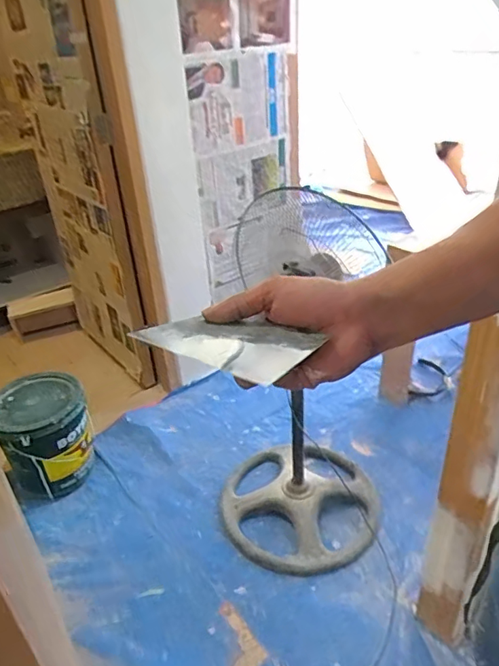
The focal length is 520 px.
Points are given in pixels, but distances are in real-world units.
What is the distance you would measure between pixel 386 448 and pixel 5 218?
2067 millimetres

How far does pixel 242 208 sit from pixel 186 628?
1.501 meters

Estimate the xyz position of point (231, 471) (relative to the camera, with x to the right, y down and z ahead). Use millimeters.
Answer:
(-61, 474, 1749)

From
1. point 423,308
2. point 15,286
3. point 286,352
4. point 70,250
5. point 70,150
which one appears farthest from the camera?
point 15,286

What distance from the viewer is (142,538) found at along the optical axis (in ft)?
5.017

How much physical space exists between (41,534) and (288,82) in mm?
1840

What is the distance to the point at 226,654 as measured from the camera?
123.5 cm

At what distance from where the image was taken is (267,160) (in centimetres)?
210.4

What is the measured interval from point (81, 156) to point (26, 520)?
118.6cm

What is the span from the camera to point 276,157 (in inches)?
83.79

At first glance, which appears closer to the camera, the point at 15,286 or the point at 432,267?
the point at 432,267

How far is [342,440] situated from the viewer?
1.791 m

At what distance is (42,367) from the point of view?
8.264 ft

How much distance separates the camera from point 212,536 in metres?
1.523

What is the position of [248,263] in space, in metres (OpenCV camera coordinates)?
(-0.004, -0.301, 2.240)

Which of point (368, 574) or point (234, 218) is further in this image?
point (234, 218)

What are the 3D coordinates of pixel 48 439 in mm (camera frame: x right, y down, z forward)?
(-594, 314, 1499)

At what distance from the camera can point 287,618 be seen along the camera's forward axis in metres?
1.306

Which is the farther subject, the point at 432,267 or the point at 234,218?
the point at 234,218

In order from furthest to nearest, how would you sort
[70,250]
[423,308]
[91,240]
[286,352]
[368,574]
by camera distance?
[70,250] → [91,240] → [368,574] → [423,308] → [286,352]

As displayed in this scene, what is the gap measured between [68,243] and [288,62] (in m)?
1.181

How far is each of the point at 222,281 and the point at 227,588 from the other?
1199 mm

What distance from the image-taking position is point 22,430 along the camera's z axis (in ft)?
4.810
